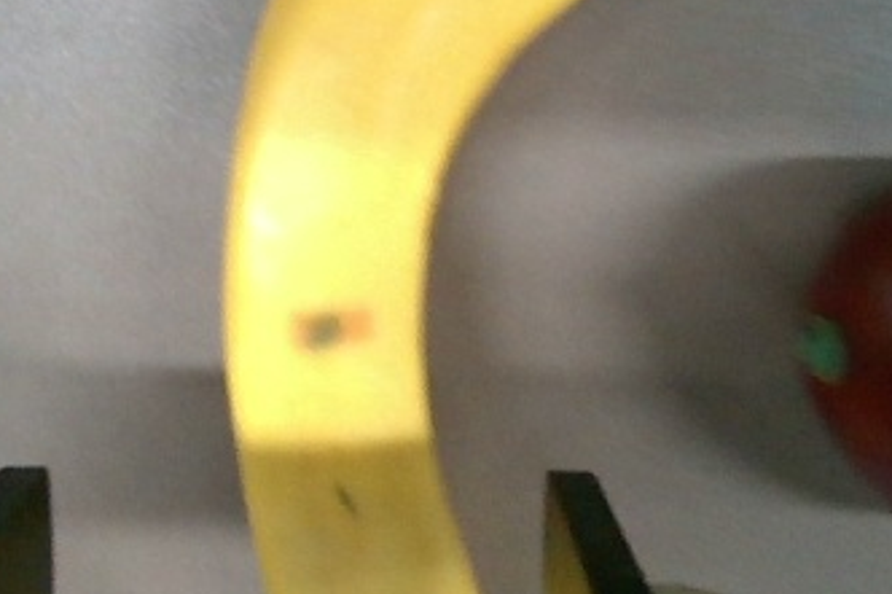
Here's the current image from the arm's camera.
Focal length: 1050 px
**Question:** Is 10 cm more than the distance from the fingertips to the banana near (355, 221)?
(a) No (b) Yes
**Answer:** (b)

